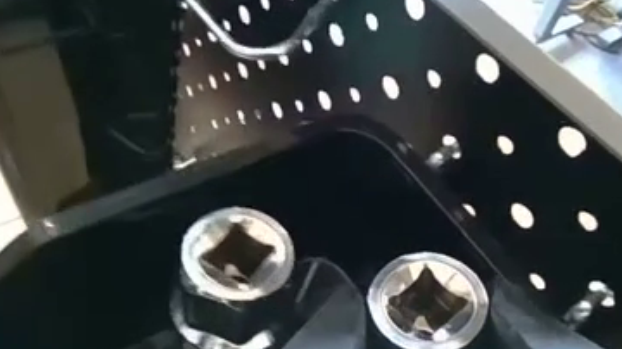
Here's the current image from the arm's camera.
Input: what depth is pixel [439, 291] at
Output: 9.2 centimeters.
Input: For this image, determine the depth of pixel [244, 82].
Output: 22.3 centimeters.
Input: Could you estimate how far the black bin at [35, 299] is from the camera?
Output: 12.0 centimeters.
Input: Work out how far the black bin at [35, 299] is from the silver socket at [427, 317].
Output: 8.1 centimeters.
